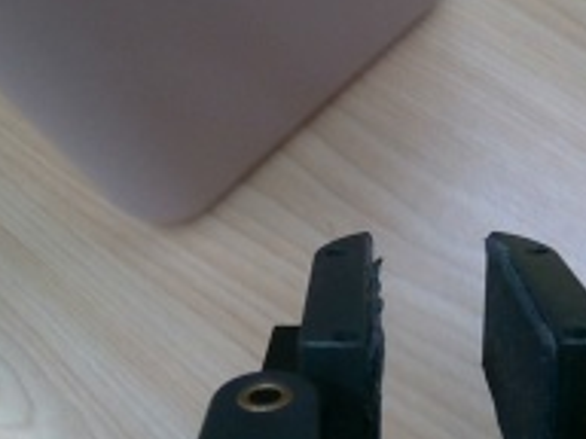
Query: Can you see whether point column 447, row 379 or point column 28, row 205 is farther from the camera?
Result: point column 28, row 205
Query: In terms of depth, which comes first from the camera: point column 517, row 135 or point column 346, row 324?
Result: point column 346, row 324
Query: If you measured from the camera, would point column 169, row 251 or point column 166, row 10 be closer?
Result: point column 166, row 10
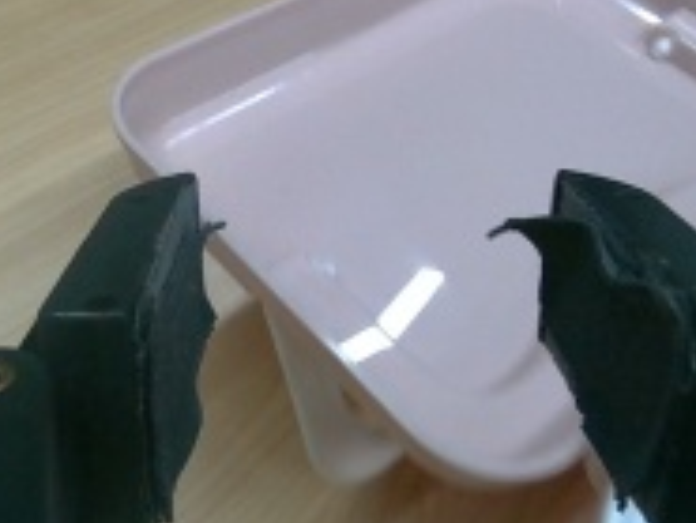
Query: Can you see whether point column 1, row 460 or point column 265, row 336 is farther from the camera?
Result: point column 265, row 336
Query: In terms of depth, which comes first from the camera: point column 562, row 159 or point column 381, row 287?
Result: point column 381, row 287
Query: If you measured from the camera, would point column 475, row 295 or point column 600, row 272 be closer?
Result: point column 600, row 272
